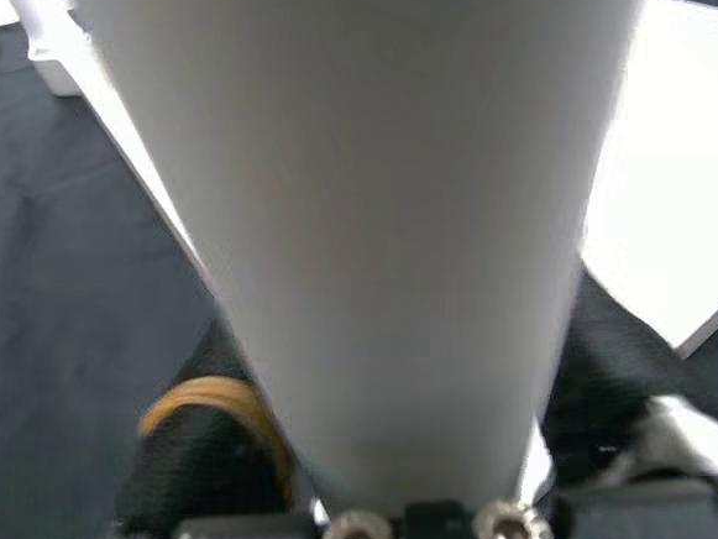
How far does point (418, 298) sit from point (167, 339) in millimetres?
241

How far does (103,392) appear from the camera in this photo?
24.4cm

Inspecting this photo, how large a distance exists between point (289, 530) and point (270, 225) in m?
0.039

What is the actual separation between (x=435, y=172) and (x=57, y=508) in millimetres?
235

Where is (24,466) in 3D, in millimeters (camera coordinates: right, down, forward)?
(-146, 86, 219)

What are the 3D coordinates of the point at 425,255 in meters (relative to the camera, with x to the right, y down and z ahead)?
(0.007, -0.001, 0.049)

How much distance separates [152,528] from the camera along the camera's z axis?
0.067m

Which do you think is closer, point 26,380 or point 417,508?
point 417,508

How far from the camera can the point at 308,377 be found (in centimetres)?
6.4

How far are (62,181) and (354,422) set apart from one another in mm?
392

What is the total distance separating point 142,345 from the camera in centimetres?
26.3

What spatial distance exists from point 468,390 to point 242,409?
1.25 inches

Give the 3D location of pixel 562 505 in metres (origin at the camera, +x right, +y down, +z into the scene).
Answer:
(0.025, 0.028, 0.062)

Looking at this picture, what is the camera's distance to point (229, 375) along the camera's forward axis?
7.4cm

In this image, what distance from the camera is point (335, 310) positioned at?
5.5 cm

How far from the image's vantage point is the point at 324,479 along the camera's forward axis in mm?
75

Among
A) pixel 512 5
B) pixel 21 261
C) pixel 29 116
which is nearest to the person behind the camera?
pixel 512 5

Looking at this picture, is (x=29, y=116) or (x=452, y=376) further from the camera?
(x=29, y=116)

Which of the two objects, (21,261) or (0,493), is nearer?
(0,493)

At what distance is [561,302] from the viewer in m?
0.064

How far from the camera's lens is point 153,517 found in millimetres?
67

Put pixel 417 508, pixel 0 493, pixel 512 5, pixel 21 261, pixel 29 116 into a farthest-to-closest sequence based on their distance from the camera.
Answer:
pixel 29 116 > pixel 21 261 > pixel 0 493 > pixel 417 508 > pixel 512 5

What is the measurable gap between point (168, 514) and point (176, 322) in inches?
8.62
